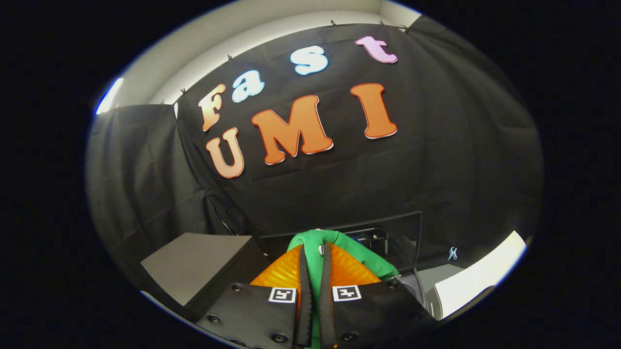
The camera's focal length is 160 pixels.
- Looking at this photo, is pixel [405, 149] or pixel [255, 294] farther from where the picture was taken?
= pixel [405, 149]
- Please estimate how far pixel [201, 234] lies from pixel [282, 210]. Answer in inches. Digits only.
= 21.9
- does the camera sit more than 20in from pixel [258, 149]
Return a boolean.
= True
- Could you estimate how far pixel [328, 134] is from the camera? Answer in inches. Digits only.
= 29.0
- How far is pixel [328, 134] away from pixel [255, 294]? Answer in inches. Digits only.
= 29.9
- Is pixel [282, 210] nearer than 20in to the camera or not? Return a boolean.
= False
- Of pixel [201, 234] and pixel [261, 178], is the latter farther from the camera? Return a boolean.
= True
